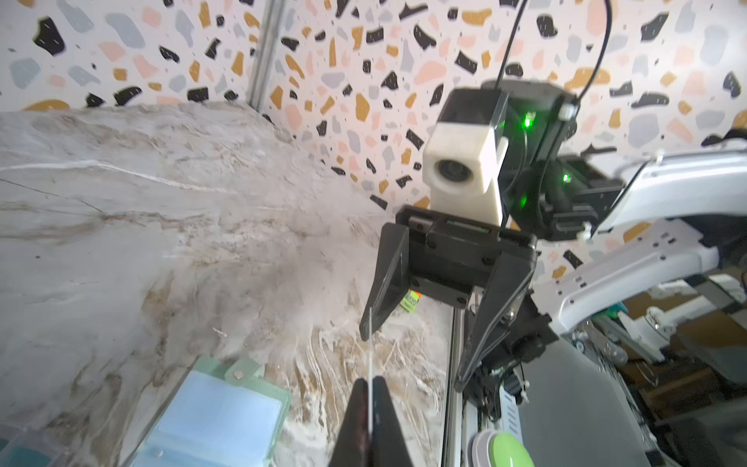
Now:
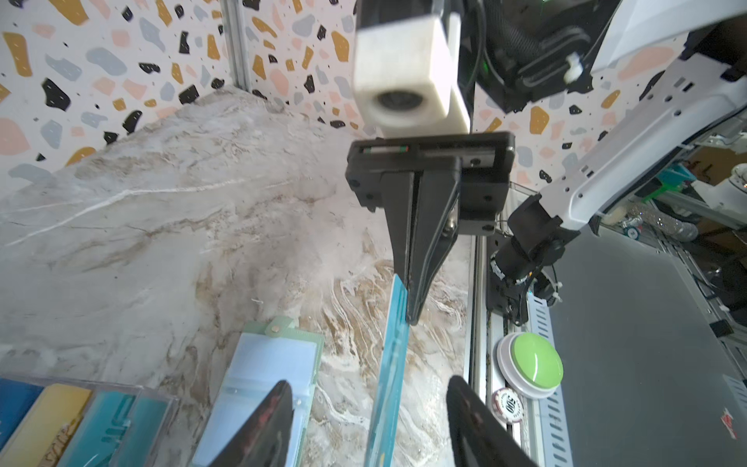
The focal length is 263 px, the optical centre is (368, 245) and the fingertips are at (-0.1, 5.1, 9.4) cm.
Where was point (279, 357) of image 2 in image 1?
[234, 413]
